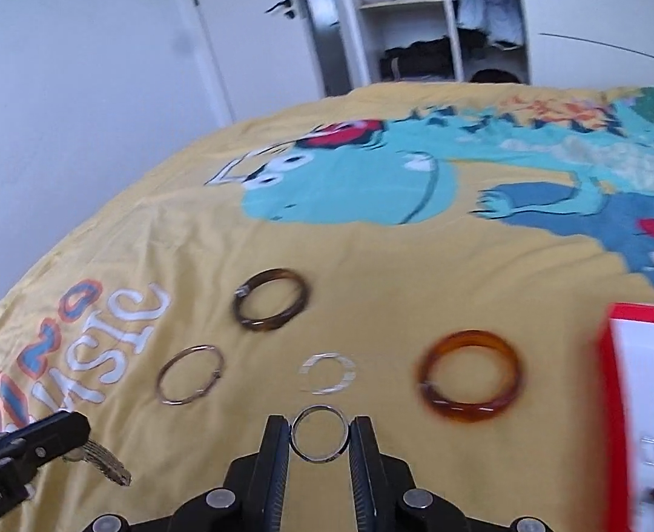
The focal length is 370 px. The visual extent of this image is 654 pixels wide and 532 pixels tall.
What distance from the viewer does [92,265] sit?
1.728 feet

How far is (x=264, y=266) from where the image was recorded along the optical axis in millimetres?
398

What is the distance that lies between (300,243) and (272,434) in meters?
0.32

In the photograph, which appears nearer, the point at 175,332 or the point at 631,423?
the point at 631,423

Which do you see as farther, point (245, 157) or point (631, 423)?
point (245, 157)

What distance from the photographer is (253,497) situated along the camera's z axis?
0.07 metres

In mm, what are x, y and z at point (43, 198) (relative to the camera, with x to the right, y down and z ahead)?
(-1239, -365, 1298)

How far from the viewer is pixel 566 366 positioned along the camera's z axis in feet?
0.71

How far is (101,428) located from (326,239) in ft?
0.97

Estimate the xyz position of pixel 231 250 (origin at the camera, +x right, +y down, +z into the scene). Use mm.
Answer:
(-116, -21, 447)

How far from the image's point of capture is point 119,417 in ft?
0.88

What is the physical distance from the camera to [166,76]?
188.4 cm

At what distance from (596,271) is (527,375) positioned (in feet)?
0.47

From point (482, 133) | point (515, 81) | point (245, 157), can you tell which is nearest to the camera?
point (482, 133)

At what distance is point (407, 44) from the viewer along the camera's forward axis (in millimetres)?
1519

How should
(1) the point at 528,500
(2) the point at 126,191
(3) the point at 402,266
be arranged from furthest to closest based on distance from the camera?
(2) the point at 126,191, (3) the point at 402,266, (1) the point at 528,500

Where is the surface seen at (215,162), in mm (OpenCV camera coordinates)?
(-252, -244, 814)

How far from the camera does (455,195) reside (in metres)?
0.44

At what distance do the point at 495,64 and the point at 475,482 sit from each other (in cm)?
195.8

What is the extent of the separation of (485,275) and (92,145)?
73.24 inches

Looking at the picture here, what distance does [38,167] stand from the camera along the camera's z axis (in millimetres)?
1254

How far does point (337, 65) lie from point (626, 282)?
6.074 feet

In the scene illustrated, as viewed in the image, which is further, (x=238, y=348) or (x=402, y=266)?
(x=402, y=266)
